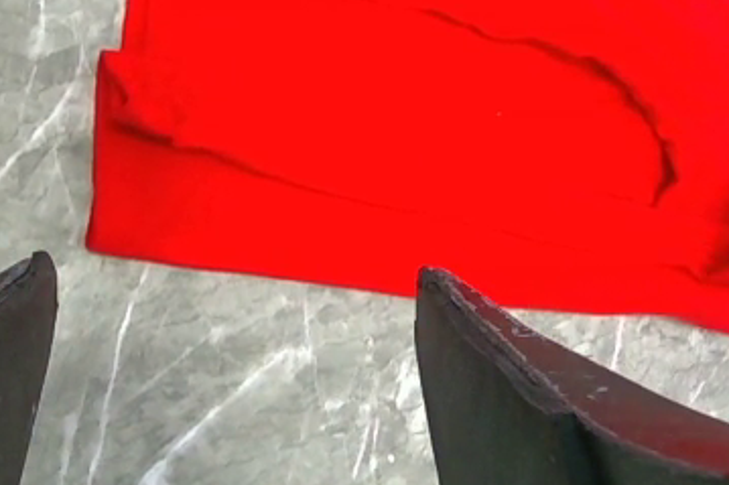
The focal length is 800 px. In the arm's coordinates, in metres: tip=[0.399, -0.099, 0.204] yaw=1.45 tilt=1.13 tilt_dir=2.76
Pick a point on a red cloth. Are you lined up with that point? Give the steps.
Red cloth: at (386, 70)
Spot straight below the gripper: (24, 307)
Offset right in the image: about 0.169 m
Offset up in the image: about 0.124 m
Image right, in the arm's axes = (cos(yaw), sin(yaw)) = (cos(1.45), sin(1.45)) = (0.121, 0.993)
Image up, in the arm's axes = (-sin(yaw), cos(yaw)) = (-0.993, 0.121)
Move = offset right * image right + offset up * image up = 0.169 * (0.121, 0.993) + 0.124 * (-0.993, 0.121) = (-0.103, 0.183) m
New position = tip + move = (0.399, -0.099) + (-0.103, 0.183) = (0.296, 0.084) m
Length of the move = sqrt((-0.103)^2 + 0.183^2) = 0.210 m
Lined up (within 0.02 m)? 0.210 >= 0.02, so no
